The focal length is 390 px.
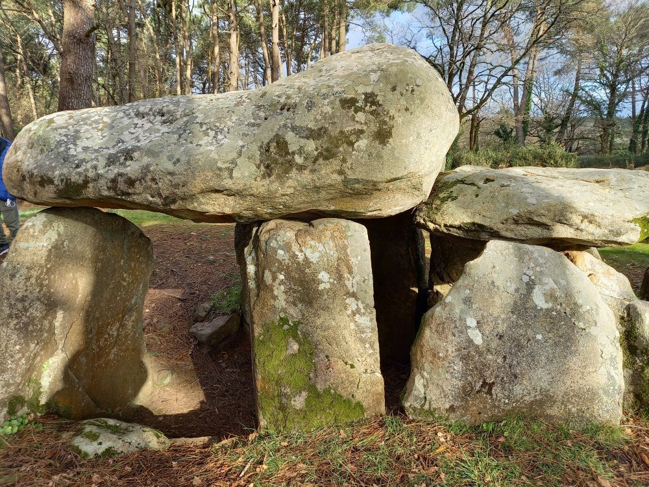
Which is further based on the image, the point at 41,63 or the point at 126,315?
the point at 41,63

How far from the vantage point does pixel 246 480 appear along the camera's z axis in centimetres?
205

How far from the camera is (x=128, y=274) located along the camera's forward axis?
337 cm

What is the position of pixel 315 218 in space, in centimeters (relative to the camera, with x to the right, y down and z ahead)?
(-7, -17, 275)

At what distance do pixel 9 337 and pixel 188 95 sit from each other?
211 cm

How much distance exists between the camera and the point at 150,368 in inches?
154

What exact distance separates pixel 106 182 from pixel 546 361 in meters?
2.99

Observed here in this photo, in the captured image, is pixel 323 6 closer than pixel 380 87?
No

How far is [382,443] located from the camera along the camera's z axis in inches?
88.2

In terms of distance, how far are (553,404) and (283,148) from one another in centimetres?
224

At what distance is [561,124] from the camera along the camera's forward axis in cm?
2120

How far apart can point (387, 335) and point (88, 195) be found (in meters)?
2.90

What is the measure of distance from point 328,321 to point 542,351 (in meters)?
1.29

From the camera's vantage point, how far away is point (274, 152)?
2.50 metres

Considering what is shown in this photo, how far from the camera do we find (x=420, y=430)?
2295 millimetres

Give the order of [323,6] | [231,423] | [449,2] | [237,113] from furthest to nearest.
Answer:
[323,6]
[449,2]
[231,423]
[237,113]

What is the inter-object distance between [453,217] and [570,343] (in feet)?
3.74

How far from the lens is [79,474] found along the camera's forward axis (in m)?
2.16

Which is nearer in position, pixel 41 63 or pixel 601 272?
pixel 601 272

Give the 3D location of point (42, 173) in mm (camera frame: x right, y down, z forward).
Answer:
(-1931, -482, 2689)

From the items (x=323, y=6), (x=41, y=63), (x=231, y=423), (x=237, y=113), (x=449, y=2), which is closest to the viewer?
(x=237, y=113)

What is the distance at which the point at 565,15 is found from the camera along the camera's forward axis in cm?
1216

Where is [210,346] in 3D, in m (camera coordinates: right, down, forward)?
(-1.29, 1.16, 4.44)
